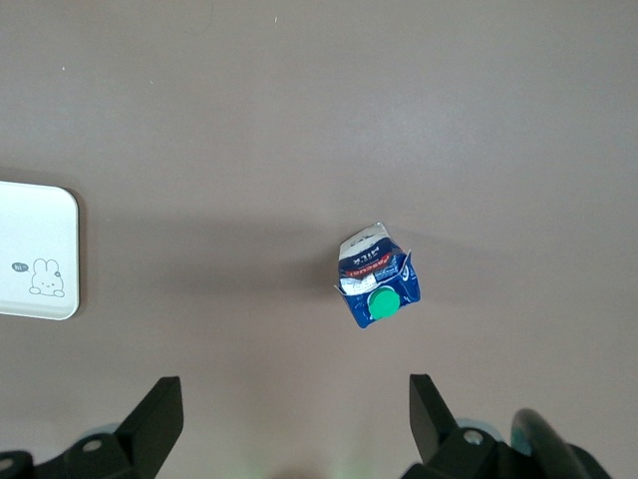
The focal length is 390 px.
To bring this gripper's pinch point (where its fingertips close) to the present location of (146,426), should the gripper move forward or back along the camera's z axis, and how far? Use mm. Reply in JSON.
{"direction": "back", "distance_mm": 46}

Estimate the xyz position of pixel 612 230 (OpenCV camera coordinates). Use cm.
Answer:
(43.2, -1.6, 56.8)

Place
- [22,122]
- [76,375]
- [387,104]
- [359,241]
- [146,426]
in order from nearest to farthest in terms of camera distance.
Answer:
[146,426] → [359,241] → [387,104] → [22,122] → [76,375]

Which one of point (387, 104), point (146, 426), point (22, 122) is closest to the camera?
point (146, 426)

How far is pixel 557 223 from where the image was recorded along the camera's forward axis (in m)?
0.57

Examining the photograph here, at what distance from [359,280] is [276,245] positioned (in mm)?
236

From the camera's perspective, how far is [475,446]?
0.328 ft

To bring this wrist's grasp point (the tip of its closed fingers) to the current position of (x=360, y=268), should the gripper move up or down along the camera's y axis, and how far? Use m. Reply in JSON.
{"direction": "up", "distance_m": 0.028}

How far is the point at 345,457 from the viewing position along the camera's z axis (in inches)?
26.21

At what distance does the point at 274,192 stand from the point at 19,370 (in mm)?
556

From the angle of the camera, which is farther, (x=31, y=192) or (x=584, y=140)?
(x=31, y=192)

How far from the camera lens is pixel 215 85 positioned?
563 millimetres

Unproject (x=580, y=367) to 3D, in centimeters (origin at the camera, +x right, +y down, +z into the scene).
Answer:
(41.3, 20.2, 60.9)

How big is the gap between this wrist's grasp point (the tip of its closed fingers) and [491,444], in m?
0.08

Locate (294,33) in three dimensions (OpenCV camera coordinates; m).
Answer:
(-0.038, -0.294, 0.543)

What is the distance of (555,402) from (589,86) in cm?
48.7

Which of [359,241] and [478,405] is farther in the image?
[478,405]

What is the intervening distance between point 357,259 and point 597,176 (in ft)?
1.27

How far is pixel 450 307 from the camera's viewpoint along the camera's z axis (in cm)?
60.4

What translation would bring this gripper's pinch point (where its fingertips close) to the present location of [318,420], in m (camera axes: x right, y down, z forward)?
(0.006, 0.246, 0.491)

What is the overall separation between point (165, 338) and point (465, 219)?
1.701 feet

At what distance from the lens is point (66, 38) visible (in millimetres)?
563

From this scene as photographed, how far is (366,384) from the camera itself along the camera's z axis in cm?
63.7

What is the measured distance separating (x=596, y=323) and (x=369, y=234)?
393 millimetres

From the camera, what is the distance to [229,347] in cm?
63.9

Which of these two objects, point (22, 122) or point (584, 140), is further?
point (22, 122)

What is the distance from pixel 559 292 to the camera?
1.934 ft
